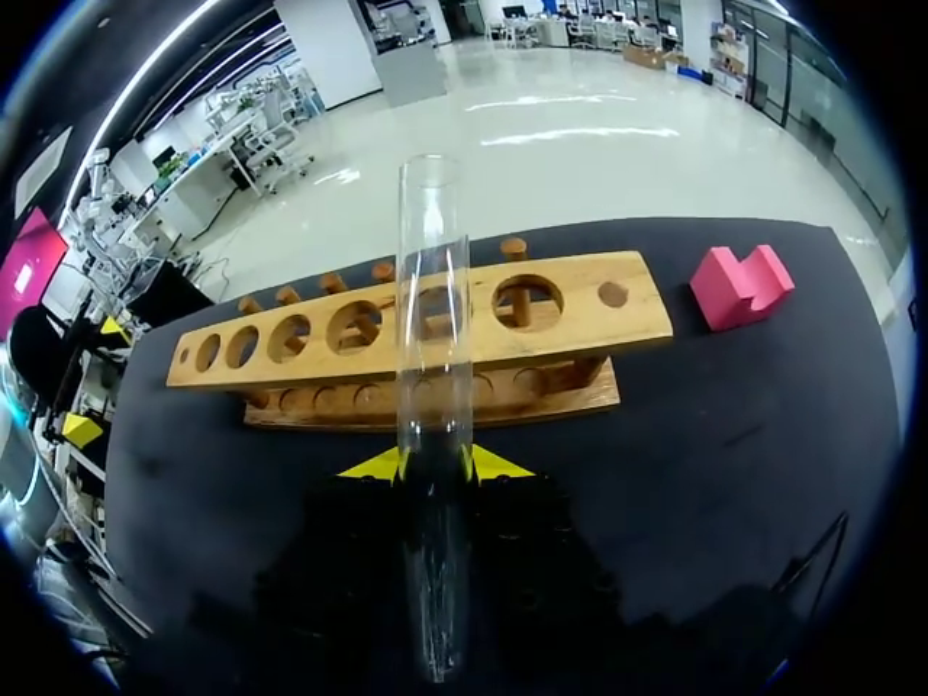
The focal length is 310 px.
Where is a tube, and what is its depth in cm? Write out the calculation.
Pixel: (437, 477)
Edge pixels: (398, 419), (471, 419)
Size in pixels = 471 - 398 = 73 px
Real size ≈ 2.1 cm
Distance from the camera = focal length · real size / size in pixels = 310 · 2.1 / 73 = 8.9 cm
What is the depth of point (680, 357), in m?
0.145
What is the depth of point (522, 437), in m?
0.150
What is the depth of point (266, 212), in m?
2.161
